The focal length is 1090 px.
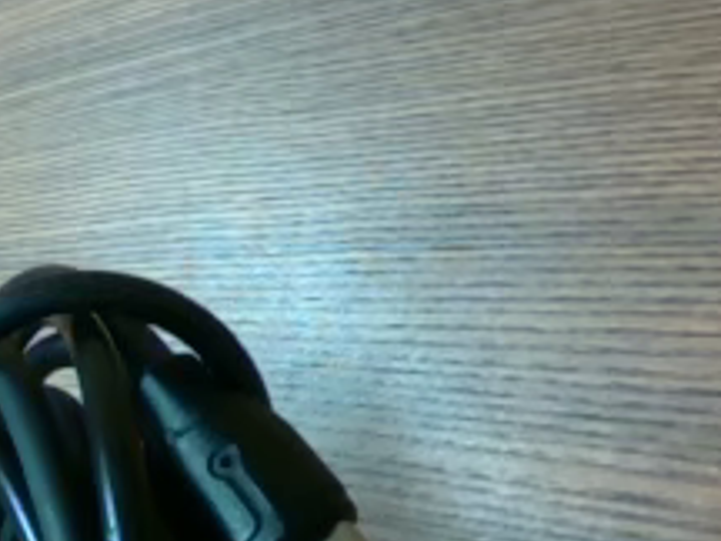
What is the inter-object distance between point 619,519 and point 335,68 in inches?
4.70

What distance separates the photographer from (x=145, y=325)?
9.5 centimetres

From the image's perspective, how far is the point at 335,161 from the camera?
251mm

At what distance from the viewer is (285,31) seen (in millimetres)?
269

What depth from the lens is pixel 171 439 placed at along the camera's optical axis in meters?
0.085

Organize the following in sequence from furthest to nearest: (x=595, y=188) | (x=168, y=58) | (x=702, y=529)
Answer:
1. (x=168, y=58)
2. (x=595, y=188)
3. (x=702, y=529)

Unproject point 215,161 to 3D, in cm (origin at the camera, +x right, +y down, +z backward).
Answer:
(-3.7, -2.7, -27.2)

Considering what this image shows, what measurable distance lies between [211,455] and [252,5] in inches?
8.33

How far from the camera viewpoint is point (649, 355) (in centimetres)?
20.2

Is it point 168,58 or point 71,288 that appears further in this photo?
point 168,58

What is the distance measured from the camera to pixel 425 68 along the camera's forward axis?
0.243m

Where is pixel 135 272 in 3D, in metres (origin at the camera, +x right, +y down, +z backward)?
(-0.060, 0.000, -0.279)

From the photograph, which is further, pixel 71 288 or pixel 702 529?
pixel 702 529

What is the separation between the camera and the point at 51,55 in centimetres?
32.1

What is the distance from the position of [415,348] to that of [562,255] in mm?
35

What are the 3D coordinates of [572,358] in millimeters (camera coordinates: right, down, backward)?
(38, 17, -209)

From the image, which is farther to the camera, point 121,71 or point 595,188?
point 121,71

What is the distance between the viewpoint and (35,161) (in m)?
0.314

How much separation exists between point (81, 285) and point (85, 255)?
0.204 metres

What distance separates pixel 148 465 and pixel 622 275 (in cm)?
14.1

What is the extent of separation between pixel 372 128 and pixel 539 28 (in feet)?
0.135

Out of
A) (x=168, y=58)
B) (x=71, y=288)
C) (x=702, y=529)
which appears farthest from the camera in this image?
(x=168, y=58)

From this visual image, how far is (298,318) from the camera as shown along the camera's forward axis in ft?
0.808
